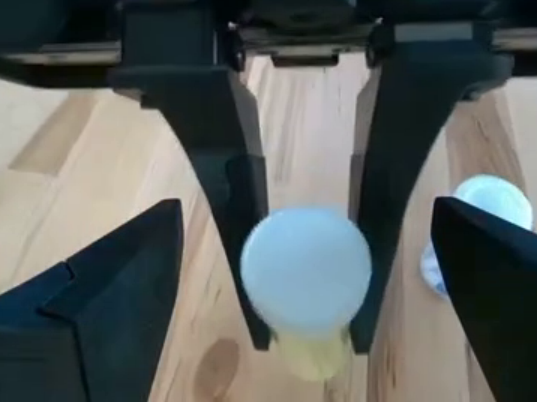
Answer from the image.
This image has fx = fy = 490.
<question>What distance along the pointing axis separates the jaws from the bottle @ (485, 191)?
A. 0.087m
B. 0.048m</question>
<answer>A</answer>
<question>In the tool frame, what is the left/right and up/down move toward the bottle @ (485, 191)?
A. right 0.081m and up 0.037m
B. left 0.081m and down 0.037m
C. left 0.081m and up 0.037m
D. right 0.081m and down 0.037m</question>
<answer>D</answer>
